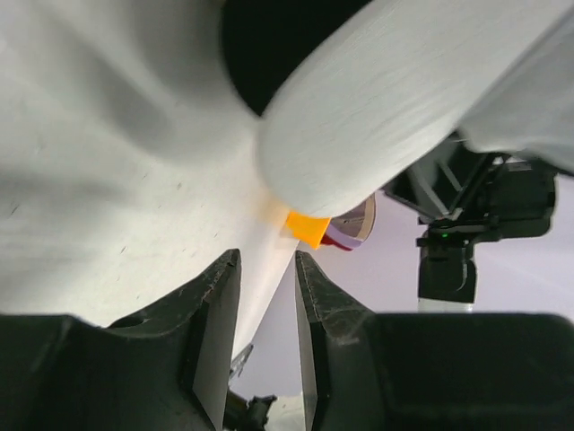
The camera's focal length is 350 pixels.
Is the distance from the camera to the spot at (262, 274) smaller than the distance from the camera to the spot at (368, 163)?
No.
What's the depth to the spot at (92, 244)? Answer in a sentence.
From where the picture was taken, the spot at (92, 244) is about 14.2 centimetres away.
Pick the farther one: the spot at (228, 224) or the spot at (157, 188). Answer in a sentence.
Looking at the spot at (228, 224) and the spot at (157, 188), the one further back is the spot at (228, 224).
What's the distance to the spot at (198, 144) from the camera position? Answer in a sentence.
The spot at (198, 144) has a depth from the camera of 18.6 centimetres.
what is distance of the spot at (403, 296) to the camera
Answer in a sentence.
The spot at (403, 296) is at a depth of 93.4 centimetres.
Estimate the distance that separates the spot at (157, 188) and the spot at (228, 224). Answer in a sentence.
Going straight from the spot at (157, 188) to the spot at (228, 224) covers 13.0 centimetres.
